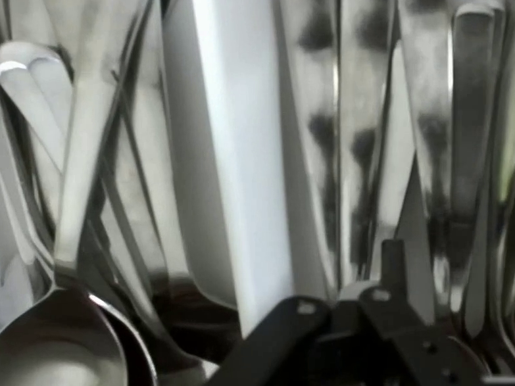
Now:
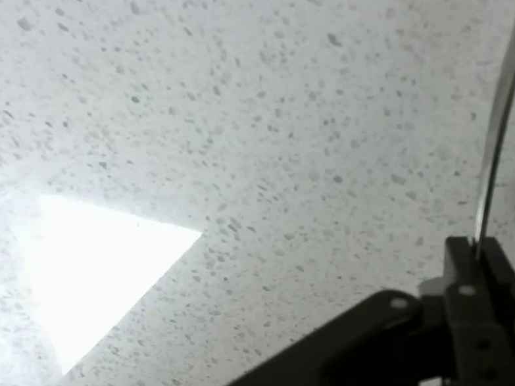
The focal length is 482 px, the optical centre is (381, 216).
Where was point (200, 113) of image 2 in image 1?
out of view
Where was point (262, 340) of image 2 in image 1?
out of view
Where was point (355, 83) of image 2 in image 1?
out of view
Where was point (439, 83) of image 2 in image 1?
out of view
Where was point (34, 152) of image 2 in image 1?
out of view
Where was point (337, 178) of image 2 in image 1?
out of view
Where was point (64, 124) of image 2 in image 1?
out of view
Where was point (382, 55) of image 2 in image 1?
out of view
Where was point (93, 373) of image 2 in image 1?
out of view
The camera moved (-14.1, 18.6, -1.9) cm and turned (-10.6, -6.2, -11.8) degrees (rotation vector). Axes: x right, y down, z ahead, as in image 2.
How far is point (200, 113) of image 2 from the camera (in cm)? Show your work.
In image 1: out of view, so can't triangulate
Depth: about 18.1 cm
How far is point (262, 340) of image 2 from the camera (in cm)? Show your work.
In image 1: out of view, so can't triangulate
Depth: about 24.3 cm
